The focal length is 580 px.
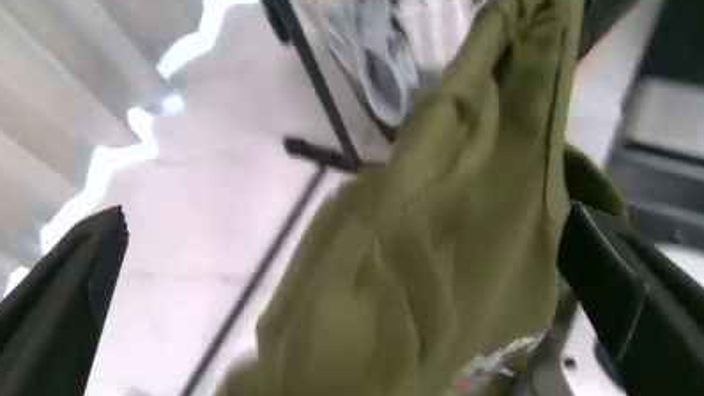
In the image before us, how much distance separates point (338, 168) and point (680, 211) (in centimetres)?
96.3

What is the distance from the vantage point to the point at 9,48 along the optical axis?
1176 mm

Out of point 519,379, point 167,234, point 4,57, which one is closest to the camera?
point 519,379

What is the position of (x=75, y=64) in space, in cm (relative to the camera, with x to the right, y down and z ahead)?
(-65.3, -31.7, 132.3)

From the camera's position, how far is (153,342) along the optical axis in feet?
4.08

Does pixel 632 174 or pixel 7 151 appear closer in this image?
pixel 632 174

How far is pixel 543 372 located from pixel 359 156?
1.01m

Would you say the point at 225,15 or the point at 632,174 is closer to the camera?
the point at 632,174

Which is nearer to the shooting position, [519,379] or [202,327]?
[519,379]

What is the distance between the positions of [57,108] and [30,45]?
17.8 cm

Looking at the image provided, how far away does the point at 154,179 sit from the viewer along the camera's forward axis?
1466 millimetres

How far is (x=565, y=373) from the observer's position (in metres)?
0.36

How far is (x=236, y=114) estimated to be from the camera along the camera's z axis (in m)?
1.51

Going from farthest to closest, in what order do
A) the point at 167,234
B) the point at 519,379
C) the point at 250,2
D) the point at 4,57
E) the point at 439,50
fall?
the point at 250,2 → the point at 167,234 → the point at 4,57 → the point at 439,50 → the point at 519,379

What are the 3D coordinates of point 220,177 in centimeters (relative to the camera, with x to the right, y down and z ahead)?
(-32.9, -5.1, 142.3)

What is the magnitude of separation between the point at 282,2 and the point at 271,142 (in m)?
0.59

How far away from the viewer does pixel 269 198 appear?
1.36 meters

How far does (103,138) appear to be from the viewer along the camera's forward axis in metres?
1.48

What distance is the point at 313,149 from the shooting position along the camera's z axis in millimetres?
1355

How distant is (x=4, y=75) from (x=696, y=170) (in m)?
1.28

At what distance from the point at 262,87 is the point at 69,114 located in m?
0.49

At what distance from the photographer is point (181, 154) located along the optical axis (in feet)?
4.88

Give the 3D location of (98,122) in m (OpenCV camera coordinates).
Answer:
(-0.645, -0.193, 1.423)
